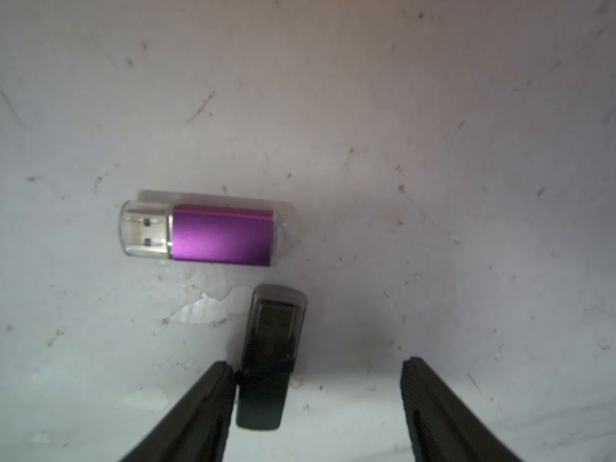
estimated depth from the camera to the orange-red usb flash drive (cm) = Can't see any orange-red usb flash drive
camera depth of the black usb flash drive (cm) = 9.1
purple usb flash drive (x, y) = (223, 233)
